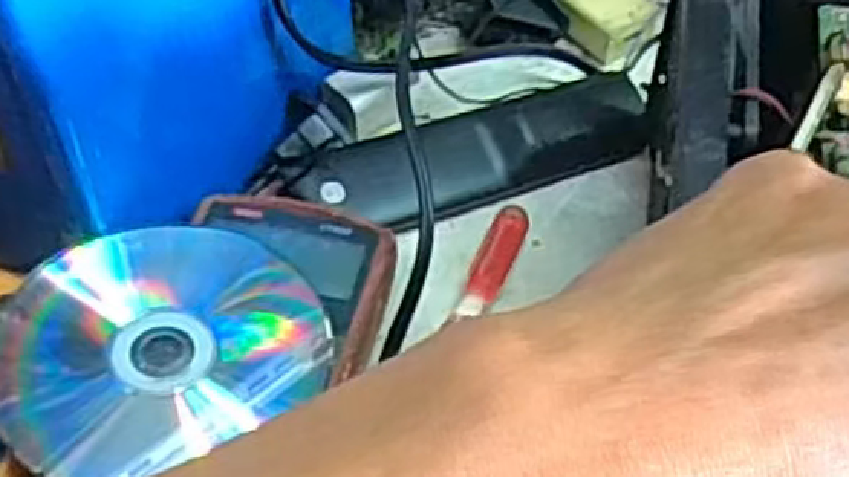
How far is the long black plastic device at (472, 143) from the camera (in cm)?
49.2
